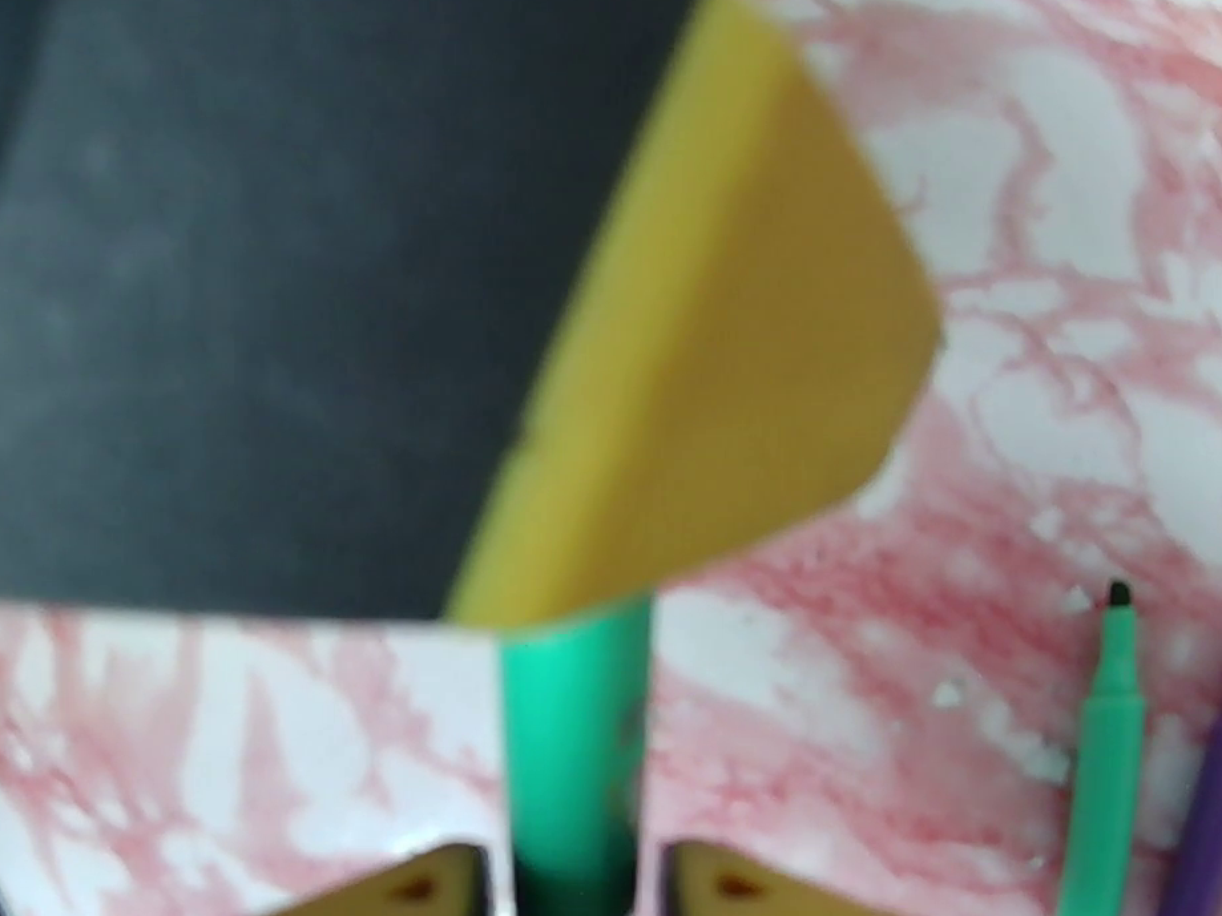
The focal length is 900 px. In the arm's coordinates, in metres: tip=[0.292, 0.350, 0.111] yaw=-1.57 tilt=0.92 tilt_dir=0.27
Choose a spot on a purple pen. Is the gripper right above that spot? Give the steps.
Purple pen: pixel (1190, 904)
Spot straight below the gripper: (597, 893)
Gap right in the image ≈ 0.101 m
Gap up in the image ≈ -0.028 m
Image right, in the arm's axes = (cos(yaw), sin(yaw)) = (cos(-1.57), sin(-1.57)) = (0.001, -1.000)
Image up, in the arm's axes = (-sin(yaw), cos(yaw)) = (1.000, 0.001)
Move = gap right × image right + gap up × image up = 0.101 × (0.001, -1.000) + (-0.028) × (1.000, 0.001) = (-0.028, -0.101) m
New position = tip + move = (0.292, 0.350) + (-0.028, -0.101) = (0.264, 0.249) m
Distance to move = √((-0.028)² + (-0.101)²) = 0.105 m
Lined up (within 0.02 m)? 0.105 ≥ 0.02, so no
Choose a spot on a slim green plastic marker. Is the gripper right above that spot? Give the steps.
Slim green plastic marker: pixel (575, 686)
Spot straight below the gripper: (597, 893)
Gap right in the image ≈ 0.005 m (as if seen from straight overhead; perspective puts the point's pixel left of the landing spot)
Gap up in the image ≈ 0.022 m
Image right, in the arm's axes = (cos(yaw), sin(yaw)) = (cos(-1.57), sin(-1.57)) = (0.001, -1.000)
Image up, in the arm's axes = (-sin(yaw), cos(yaw)) = (1.000, 0.001)
Move = gap right × image right + gap up × image up = 0.005 × (0.001, -1.000) + 0.022 × (1.000, 0.001) = (0.022, -0.005) m
New position = tip + move = (0.292, 0.350) + (0.022, -0.005) = (0.314, 0.345) m
Distance to move = √(0.022² + (-0.005)²) = 0.023 m
Lined up (within 0.02 m)? 0.023 ≥ 0.02, so no
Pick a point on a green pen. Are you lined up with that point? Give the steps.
Green pen: pixel (1113, 714)
Spot straight below the gripper: (597, 893)
Gap right in the image ≈ 0.082 m
Gap up in the image ≈ 0.019 m
Image right, in the arm's axes = (cos(yaw), sin(yaw)) = (cos(-1.57), sin(-1.57)) = (0.001, -1.000)
Image up, in the arm's axes = (-sin(yaw), cos(yaw)) = (1.000, 0.001)
Move = gap right × image right + gap up × image up = 0.082 × (0.001, -1.000) + 0.019 × (1.000, 0.001) = (0.019, -0.082) m
New position = tip + move = (0.292, 0.350) + (0.019, -0.082) = (0.311, 0.268) m
Distance to move = √(0.019² + (-0.082)²) = 0.084 m
Lined up (within 0.02 m)? 0.084 ≥ 0.02, so no
